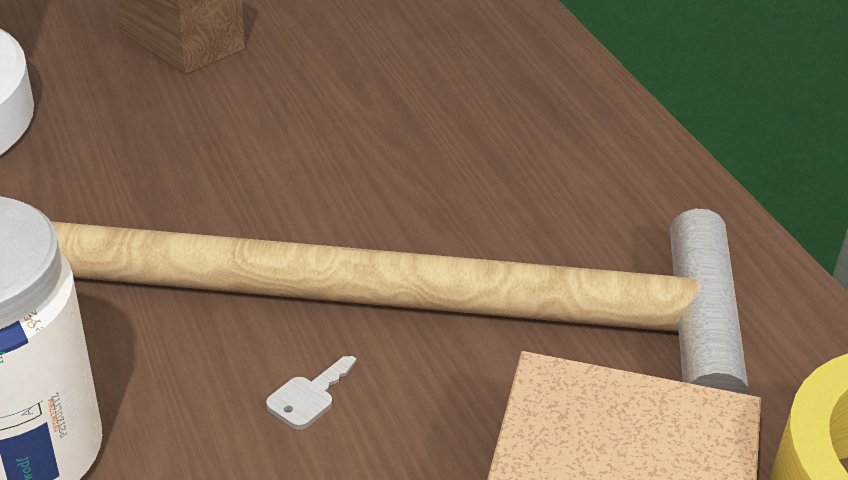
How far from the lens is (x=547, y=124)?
27.51 inches

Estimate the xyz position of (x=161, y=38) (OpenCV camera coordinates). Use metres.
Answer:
(-0.152, -0.116, 0.726)

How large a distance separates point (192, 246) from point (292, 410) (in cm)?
9.5

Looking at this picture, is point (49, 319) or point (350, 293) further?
point (350, 293)

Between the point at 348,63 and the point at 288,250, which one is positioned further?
the point at 348,63

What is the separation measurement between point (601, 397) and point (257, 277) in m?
0.167

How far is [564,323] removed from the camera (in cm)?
57.5

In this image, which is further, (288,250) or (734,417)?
(288,250)

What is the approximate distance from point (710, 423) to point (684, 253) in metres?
0.113

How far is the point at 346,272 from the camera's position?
0.564 meters

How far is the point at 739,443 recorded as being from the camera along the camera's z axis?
48.3 cm

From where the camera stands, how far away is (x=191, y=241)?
572 mm

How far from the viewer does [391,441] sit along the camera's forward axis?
517 mm

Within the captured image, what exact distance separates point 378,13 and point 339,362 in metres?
0.309

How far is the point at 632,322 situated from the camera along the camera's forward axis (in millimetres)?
562

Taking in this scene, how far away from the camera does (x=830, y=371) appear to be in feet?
1.604

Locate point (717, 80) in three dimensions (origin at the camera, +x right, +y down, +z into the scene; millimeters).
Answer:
(568, -309, 2433)
